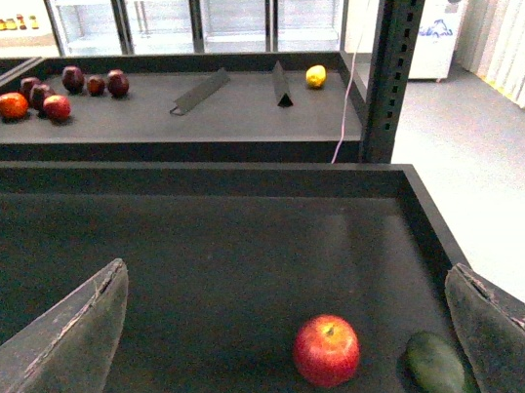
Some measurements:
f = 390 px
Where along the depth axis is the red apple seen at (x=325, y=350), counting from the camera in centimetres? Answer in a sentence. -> It's roughly 46.0cm from the lens.
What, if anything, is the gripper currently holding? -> Nothing; it is empty.
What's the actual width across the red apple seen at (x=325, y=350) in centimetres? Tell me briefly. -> Close to 8.2cm.
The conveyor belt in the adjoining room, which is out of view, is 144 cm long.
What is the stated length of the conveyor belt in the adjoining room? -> 144 cm
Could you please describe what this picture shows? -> The picture shows a dark surface with a red apple and a dark green oblong object near the tips of a gripper, with further fruit-like items on another dark surface behind.
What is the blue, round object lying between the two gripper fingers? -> The round object between the fingers is not blue but red, and it appears to be an apple.
